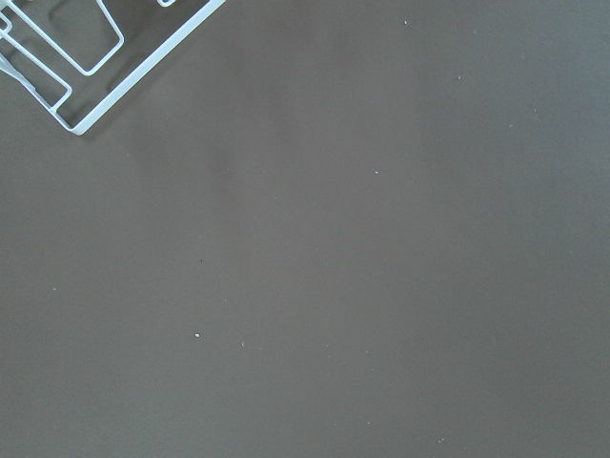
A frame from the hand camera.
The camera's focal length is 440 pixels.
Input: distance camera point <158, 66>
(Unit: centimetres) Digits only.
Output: 37.1
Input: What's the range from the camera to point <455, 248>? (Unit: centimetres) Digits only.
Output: 36.6
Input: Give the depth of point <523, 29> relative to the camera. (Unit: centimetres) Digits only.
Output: 37.7
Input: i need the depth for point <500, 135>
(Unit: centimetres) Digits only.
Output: 37.2
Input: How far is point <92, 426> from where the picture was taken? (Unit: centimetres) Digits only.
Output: 35.7
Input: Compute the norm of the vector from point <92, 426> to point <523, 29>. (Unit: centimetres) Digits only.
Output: 48.8
